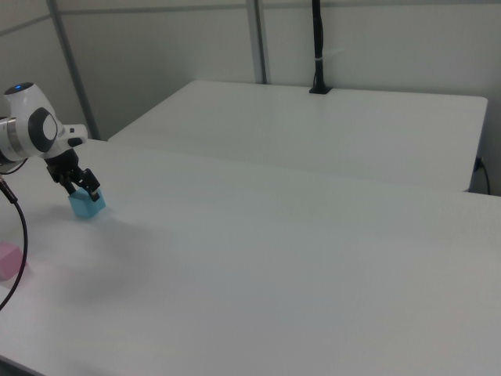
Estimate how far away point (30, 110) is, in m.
1.054
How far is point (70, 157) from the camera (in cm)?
120.6
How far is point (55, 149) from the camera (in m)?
1.160
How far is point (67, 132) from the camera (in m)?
1.176
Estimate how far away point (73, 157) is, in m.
1.213
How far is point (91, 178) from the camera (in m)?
1.233
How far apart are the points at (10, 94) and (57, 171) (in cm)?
22.3
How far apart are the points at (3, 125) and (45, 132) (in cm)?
8.7
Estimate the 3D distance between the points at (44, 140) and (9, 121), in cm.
8.3
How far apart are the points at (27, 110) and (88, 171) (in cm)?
22.8
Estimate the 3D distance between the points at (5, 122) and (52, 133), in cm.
9.7
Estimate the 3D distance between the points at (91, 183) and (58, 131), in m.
0.173
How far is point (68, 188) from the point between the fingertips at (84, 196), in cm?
4.9
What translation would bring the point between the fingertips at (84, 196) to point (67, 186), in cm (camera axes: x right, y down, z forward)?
-4.5, -2.8, -0.1
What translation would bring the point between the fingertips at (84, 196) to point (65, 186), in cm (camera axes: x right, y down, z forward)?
-4.9, -2.6, -0.8
